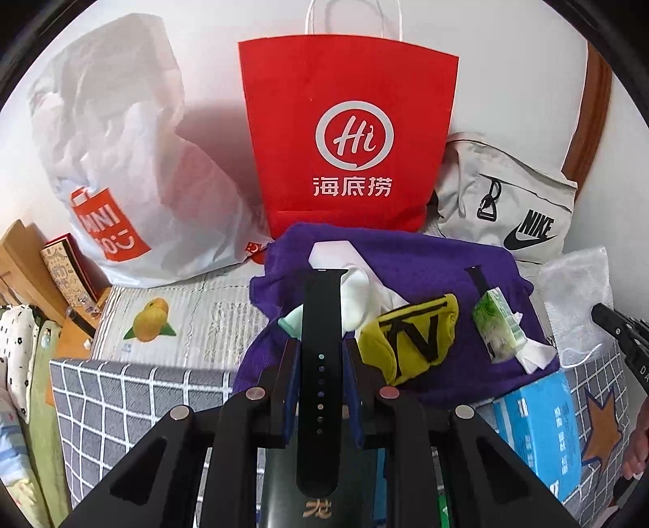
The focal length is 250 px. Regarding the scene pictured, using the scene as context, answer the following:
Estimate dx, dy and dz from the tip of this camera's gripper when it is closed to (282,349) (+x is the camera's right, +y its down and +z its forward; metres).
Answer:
(-0.034, 0.027, 0.091)

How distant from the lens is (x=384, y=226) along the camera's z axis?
334mm

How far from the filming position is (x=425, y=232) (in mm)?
380

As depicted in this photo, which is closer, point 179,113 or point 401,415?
point 401,415

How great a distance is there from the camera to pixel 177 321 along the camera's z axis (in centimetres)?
27.0

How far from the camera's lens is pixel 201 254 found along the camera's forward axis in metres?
0.272

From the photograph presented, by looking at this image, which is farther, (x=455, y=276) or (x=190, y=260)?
(x=455, y=276)

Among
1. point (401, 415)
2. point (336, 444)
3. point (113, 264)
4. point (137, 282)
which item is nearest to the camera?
point (401, 415)

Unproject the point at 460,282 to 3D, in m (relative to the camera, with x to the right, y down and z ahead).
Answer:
(0.193, 0.001, 0.306)

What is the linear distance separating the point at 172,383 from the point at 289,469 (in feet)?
0.491

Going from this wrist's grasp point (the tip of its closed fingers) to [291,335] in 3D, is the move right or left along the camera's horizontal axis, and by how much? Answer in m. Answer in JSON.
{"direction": "left", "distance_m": 0.026}

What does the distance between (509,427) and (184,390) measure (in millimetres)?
333

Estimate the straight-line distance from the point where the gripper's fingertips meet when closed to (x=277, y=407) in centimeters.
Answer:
5.8

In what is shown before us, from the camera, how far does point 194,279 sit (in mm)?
312

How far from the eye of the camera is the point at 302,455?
0.317 ft

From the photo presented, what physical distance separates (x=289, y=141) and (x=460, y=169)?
0.239 meters

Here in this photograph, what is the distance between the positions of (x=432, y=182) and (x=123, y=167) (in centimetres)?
34.3

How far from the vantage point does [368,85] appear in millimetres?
188

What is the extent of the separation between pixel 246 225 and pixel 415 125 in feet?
0.813

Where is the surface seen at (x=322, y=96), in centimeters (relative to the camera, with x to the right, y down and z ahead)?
(0.2, -18.5, 19.8)

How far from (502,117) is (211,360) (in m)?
0.611

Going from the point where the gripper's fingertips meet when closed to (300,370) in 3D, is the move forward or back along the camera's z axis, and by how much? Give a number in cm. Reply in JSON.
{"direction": "back", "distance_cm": 2.0}

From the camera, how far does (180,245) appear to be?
241 millimetres

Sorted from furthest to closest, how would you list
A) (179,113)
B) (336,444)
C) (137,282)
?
1. (137,282)
2. (179,113)
3. (336,444)

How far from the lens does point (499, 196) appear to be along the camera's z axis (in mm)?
280

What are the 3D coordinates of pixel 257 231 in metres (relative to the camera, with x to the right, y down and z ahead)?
(-0.090, -0.072, 0.345)
